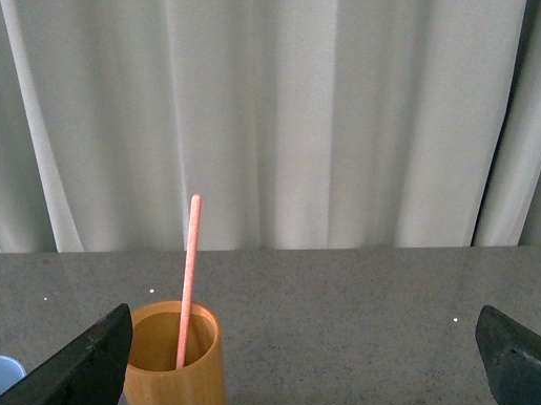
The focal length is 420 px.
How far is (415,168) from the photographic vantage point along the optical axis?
0.610 metres

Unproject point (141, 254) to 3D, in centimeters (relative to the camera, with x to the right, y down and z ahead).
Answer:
(-20.1, 8.1, 64.4)

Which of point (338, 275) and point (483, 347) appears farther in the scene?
point (338, 275)

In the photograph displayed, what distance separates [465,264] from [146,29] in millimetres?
547

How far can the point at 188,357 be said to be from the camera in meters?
0.348

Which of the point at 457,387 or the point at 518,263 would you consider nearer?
the point at 457,387

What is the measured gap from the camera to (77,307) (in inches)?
21.06

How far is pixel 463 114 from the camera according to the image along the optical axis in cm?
56.7

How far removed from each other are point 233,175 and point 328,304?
223 mm

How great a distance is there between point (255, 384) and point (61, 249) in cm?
40.5

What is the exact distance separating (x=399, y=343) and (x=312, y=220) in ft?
0.741

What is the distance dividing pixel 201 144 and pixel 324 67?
0.188m

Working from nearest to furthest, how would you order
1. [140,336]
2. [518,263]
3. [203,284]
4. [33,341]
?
[140,336] < [33,341] < [203,284] < [518,263]

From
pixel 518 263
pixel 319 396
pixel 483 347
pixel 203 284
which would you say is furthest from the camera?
pixel 518 263

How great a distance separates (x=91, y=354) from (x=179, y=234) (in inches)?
24.12

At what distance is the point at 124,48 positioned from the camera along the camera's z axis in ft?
1.777

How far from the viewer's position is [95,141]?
57.2cm

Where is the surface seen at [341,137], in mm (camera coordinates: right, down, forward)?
(96, -87, 571)

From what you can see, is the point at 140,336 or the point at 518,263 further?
the point at 518,263

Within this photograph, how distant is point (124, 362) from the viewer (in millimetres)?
93

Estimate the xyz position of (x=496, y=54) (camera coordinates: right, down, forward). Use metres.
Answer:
(0.280, -0.184, 0.529)

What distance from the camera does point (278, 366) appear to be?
0.445 meters

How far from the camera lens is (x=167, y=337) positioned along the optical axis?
1.123ft
